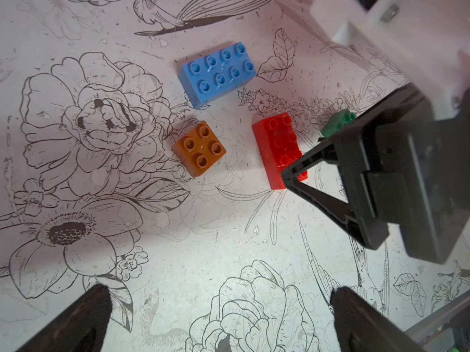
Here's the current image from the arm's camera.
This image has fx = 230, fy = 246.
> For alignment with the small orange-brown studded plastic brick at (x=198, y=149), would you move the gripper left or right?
Left
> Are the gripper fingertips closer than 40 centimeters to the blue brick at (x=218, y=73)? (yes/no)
Yes
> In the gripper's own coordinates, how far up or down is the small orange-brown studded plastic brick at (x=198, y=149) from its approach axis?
Up: 1.8 centimeters
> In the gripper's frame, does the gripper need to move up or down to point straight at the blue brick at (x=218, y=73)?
Up
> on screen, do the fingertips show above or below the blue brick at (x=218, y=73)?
Below
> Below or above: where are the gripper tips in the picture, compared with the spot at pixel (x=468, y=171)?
Below
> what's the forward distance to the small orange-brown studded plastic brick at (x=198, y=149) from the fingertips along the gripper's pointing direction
Approx. 11.1 centimeters
